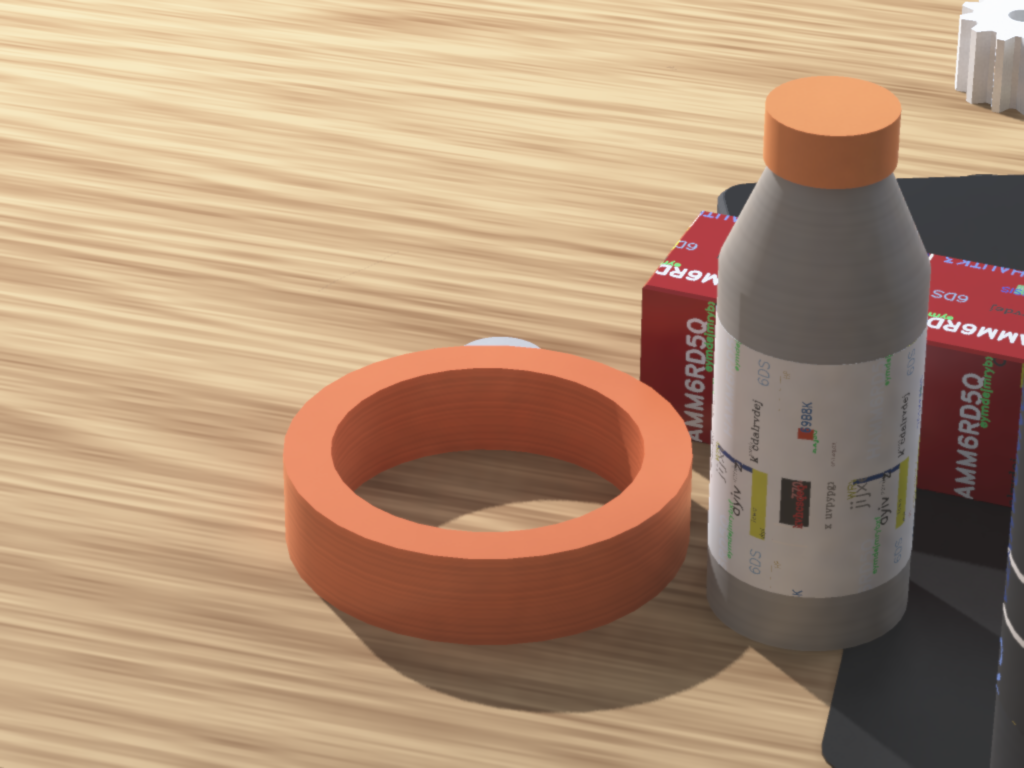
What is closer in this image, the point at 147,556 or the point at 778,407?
the point at 778,407

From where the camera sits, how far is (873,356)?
2.715ft

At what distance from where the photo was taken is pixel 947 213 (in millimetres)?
1036

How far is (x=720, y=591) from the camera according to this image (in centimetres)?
87.3

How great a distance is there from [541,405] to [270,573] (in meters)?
0.09

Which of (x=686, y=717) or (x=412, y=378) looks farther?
(x=412, y=378)

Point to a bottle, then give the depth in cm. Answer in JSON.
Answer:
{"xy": [818, 378], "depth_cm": 82.8}

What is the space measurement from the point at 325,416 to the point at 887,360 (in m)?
0.15

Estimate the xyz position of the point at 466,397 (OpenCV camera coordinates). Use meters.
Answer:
(-0.011, 0.003, 0.935)

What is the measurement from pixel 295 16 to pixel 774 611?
0.37m

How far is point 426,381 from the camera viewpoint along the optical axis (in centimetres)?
92.9

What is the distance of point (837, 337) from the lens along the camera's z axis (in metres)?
0.82

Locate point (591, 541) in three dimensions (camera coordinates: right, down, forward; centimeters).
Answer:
(1.8, 3.7, 86.3)

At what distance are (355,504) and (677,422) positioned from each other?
0.283ft

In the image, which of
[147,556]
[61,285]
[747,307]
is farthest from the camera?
[61,285]

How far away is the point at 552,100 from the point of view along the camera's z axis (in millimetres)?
1116

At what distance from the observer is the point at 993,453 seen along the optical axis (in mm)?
913

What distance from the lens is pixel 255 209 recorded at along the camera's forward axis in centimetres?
105.5
